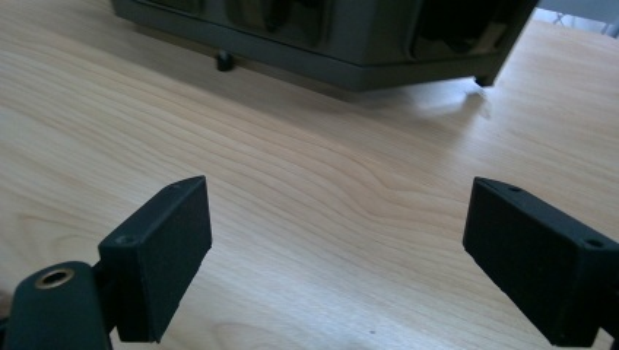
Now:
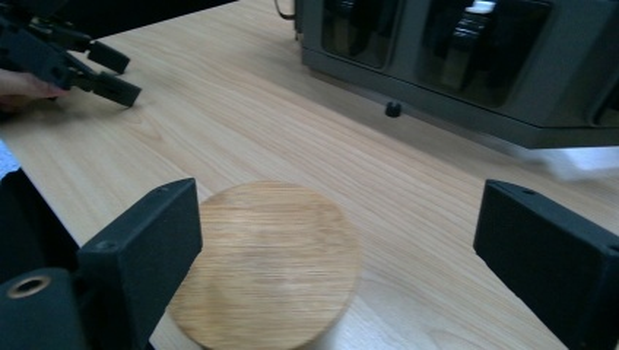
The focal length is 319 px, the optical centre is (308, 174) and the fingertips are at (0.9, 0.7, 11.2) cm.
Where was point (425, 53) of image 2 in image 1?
out of view
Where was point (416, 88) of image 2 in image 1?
[236, 33]
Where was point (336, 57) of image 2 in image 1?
[148, 3]
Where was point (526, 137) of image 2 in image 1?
[352, 79]
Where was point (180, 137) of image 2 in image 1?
out of view
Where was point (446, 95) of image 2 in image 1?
[266, 38]
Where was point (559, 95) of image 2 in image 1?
[369, 26]
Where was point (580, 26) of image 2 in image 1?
out of view
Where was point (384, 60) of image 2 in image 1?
[194, 2]
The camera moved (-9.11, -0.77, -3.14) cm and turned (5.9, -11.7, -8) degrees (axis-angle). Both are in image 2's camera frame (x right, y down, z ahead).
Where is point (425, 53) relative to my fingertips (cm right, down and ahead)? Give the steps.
Match in image 1: out of view, so can't triangulate
Estimated depth ≈ 27.3 cm
Right of the camera ≈ 10.1 cm
Down from the camera ≈ -10.5 cm
Offset = (right, down, depth) − fingertips = (10.1, -10.5, 27.3) − (0.9, 0.7, 11.2) = (9.2, -11.2, 16.1) cm
Would the fingertips close on that exact spot? no
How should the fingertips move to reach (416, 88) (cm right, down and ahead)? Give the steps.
Match in image 1: (236, 33)
Lens distortion: small
Without the rotation = (236, 33) rotated by (-5.9, 11.7, 8) degrees = (320, 69)
Disparity in x = 320 − 416 = -96 px
Pixels from centre = 320 − 308 = 12 px
Depth = (focal length × move right − pixels from centre × move ahead) ÷ disparity = (319 × (-9.11) − 12 × (-3.14)) ÷ (-96) = (-2906.09 − (-37.68)) ÷ (-96) = -2868.41 ÷ (-96) = 29.9 cm
Right of the camera ≈ 10.2 cm
Down from the camera ≈ -8.2 cm
Offset = (right, down, depth) − fingertips = (10.2, -8.2, 29.9) − (0.9, 0.7, 11.2) = (9.3, -8.9, 18.7) cm
Would the fingertips close on that exact spot? no
